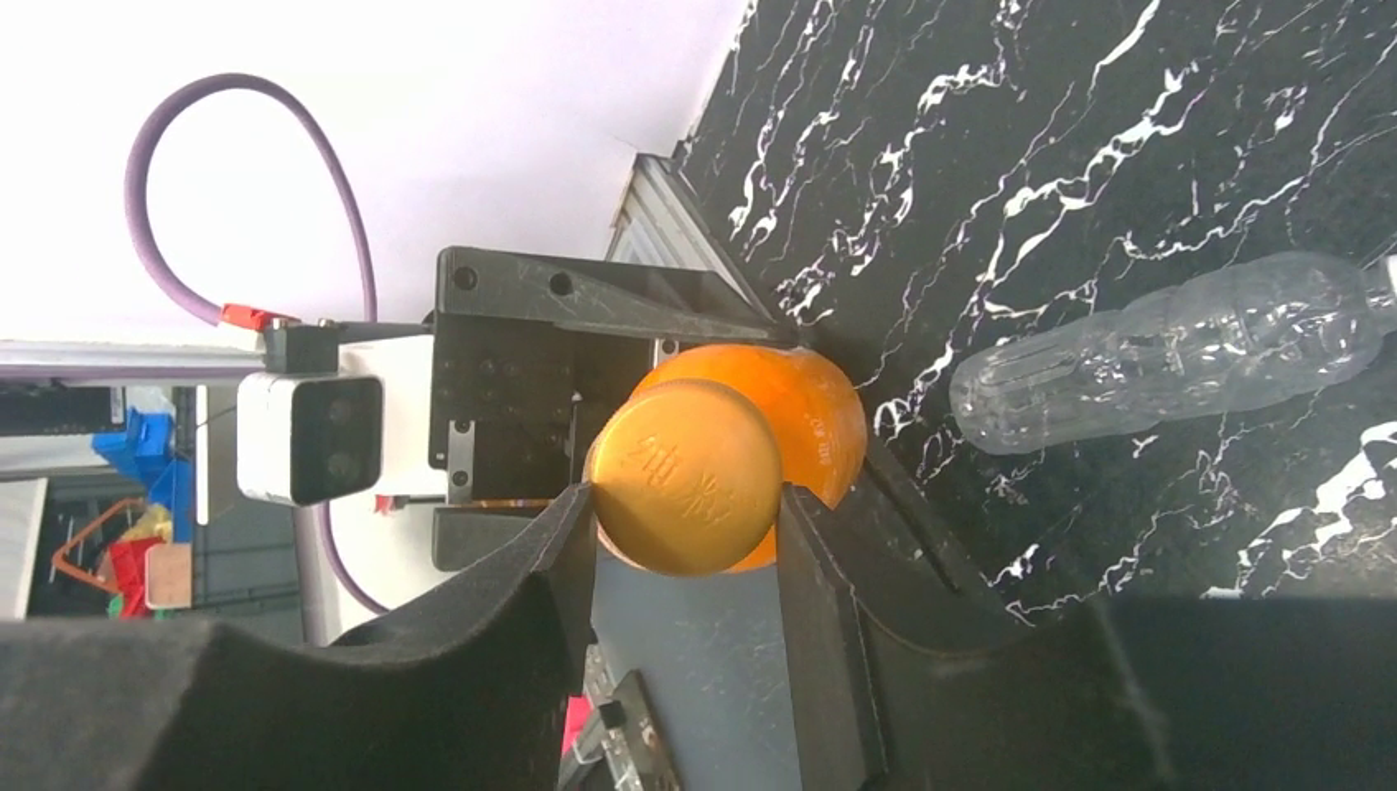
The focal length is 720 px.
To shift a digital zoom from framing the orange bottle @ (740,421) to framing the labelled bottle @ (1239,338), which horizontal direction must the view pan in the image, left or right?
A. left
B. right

B

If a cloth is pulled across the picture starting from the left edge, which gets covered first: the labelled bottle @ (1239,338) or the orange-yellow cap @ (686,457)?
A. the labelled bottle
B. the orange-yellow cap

B

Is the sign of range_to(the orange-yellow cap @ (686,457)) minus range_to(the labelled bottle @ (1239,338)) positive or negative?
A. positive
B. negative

B

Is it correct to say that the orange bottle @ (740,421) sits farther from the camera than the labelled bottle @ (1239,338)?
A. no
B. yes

A

